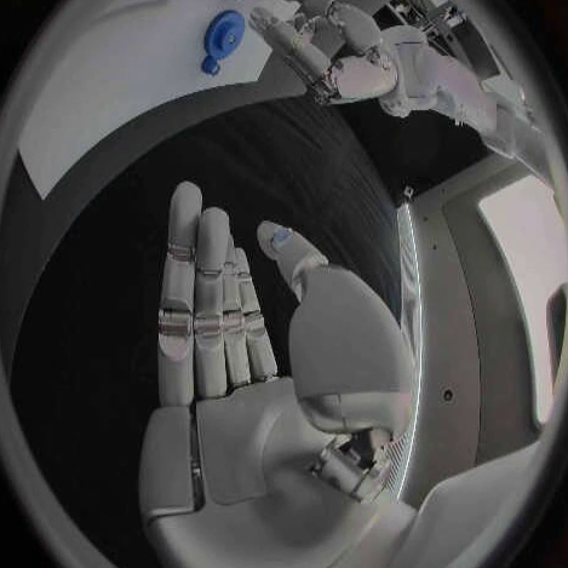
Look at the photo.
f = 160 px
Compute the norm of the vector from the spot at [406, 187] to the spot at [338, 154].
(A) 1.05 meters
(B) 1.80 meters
B
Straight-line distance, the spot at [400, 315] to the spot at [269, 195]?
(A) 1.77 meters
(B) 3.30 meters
A
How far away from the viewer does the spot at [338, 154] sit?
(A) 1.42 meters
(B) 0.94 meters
A
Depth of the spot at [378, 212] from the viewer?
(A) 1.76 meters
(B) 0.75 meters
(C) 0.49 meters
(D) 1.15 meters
A
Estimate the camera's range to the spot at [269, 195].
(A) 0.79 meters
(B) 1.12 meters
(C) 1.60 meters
A
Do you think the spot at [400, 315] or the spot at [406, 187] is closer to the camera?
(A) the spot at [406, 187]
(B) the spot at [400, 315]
B
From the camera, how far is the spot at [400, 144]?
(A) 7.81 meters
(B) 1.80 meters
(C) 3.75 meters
B
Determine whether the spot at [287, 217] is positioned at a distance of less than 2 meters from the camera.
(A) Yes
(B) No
A
